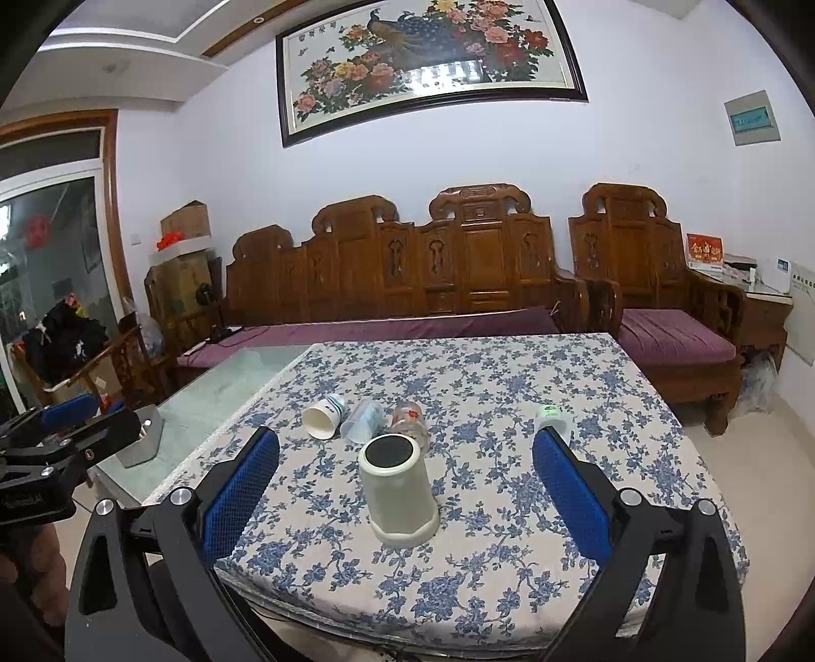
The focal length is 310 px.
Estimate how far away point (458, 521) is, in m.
0.364
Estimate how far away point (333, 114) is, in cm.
146.0
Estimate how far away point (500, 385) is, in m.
0.672
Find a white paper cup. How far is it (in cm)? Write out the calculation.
Pixel: (324, 417)
Edges: (308, 406), (339, 423)
Apparent span = sqrt((339 - 308)**2 + (423 - 406)**2) = 35 px
Actual span ~ 6.6 cm
Depth = focal length * actual span / apparent span = 310 * 6.6 / 35 = 58.5 cm
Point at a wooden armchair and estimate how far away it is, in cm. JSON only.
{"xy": [675, 320], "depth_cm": 102.7}
